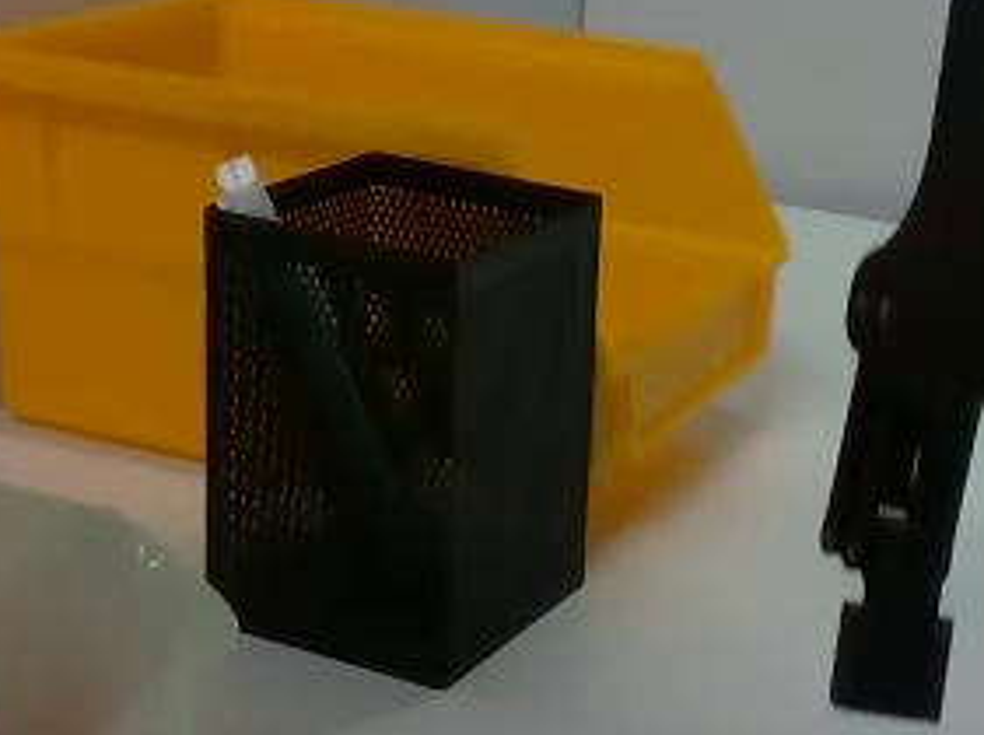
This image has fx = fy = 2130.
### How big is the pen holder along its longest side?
It's 13.5 centimeters long.

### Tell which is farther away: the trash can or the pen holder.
I'd go with the trash can.

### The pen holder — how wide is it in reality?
9.6 centimeters

